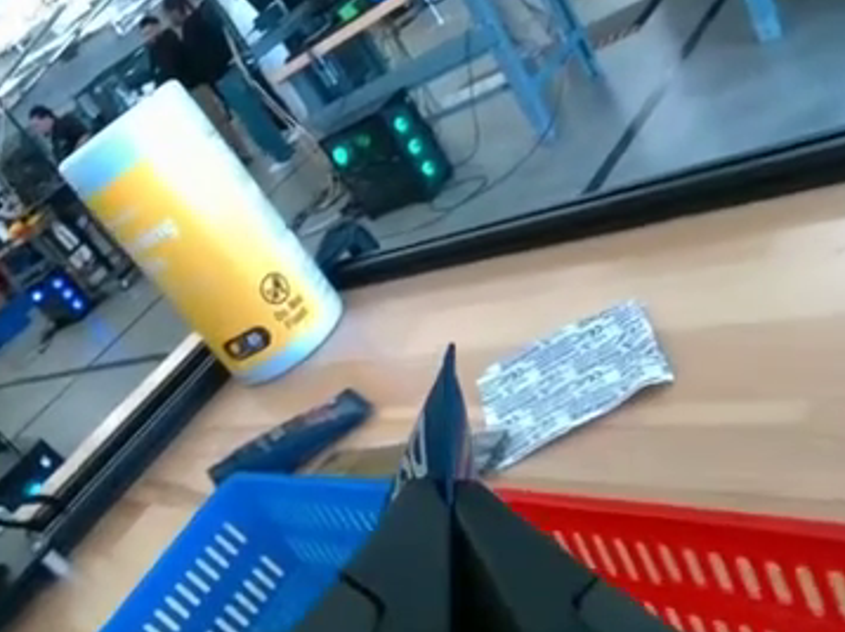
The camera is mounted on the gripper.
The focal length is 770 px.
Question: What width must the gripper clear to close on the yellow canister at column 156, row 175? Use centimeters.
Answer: About 10.2 cm across.

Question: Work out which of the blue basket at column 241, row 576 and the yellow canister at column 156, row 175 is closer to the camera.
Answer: Should be the blue basket.

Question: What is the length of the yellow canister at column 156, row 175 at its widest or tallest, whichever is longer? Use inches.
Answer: Estimated 8.2 in.

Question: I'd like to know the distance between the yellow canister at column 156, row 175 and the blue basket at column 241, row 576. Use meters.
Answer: Estimated: 0.295 m.

